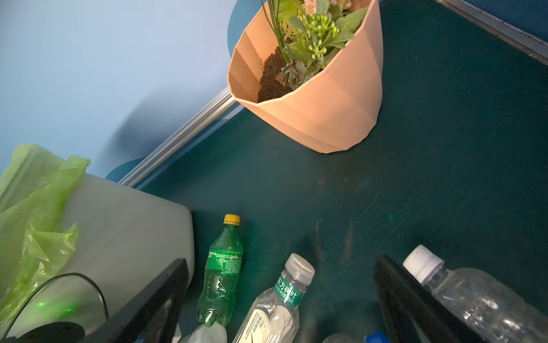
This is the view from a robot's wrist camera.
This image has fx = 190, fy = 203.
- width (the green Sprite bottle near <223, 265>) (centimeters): 6.0
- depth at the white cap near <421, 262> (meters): 0.192
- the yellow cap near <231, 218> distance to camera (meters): 0.374
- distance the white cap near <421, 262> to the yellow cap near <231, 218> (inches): 11.6
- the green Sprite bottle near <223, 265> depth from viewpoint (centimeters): 32.4
